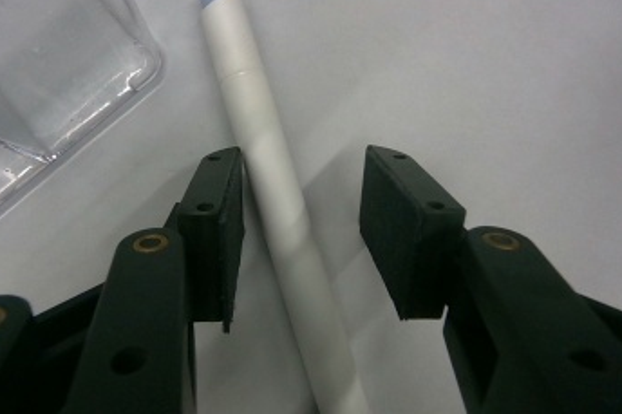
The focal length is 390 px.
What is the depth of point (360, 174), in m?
0.111
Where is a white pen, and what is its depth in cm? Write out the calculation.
Pixel: (273, 197)
Edges: (257, 205), (300, 192)
Apparent span = √((300 − 257)² + (205 − 192)²) = 45 px
Real span ≈ 1.1 cm
Depth = focal length × real span / apparent span = 390 × 1.1 / 45 = 9.5 cm
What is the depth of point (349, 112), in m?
0.112
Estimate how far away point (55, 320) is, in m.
0.063
